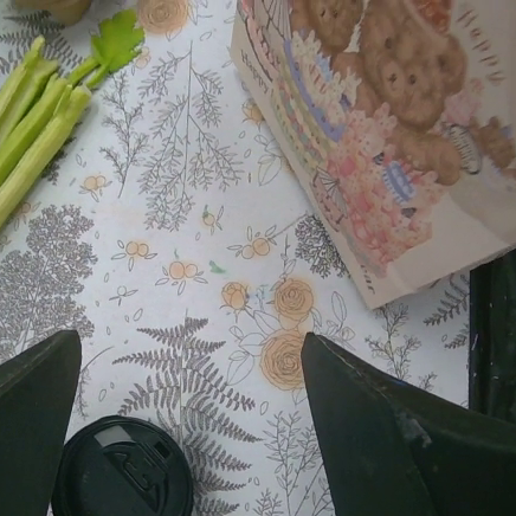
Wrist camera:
find the forward offset of the black lid from the fingertips along the tool axis
0.9 centimeters
Left or right of the gripper: the black lid?
left
Where is the bag at (406, 109) left-right relative to the gripper fingers, and how far?
right 8.7 centimeters
